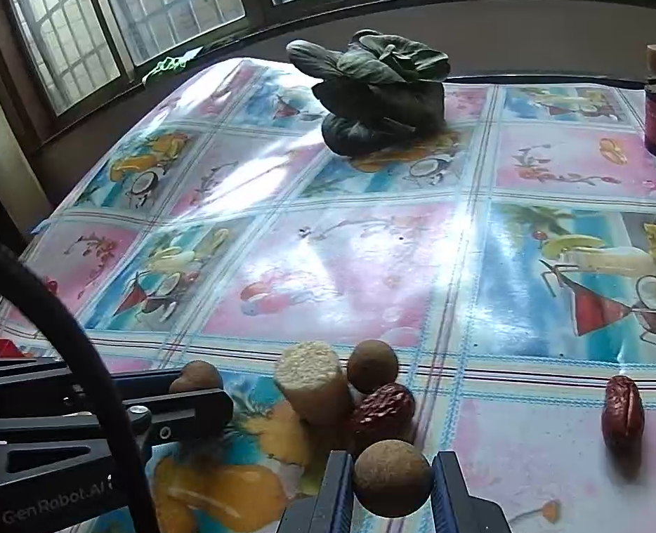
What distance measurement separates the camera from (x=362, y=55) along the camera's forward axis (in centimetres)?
39.3

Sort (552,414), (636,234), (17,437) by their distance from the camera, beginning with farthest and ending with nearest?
(636,234) > (552,414) > (17,437)

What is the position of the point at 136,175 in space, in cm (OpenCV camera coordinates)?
(-21.6, -11.1, 45.3)

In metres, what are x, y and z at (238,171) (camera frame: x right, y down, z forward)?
(-0.093, -0.100, 0.438)

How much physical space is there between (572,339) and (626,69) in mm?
1203

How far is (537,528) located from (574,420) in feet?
0.147

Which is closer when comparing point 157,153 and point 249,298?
point 249,298

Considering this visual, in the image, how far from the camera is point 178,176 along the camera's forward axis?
44.6 cm

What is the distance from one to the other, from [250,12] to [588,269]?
1504 mm

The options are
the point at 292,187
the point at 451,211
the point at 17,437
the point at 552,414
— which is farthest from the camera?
the point at 292,187

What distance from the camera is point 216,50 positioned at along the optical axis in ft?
4.290

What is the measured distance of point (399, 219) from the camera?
0.904 feet

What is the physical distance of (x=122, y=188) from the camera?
1.457ft

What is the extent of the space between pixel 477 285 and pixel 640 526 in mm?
136

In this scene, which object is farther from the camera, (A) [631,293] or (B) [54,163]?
(B) [54,163]

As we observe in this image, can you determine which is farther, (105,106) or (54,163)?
(54,163)

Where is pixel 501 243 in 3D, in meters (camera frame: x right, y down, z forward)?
(0.095, -0.015, 0.226)

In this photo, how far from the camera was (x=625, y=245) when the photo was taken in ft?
0.650

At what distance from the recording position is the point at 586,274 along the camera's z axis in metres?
0.190

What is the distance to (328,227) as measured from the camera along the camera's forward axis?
0.294 metres

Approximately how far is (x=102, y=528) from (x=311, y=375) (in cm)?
12.9

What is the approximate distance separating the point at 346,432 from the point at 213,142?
1.312ft

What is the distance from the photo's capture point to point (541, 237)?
223 millimetres
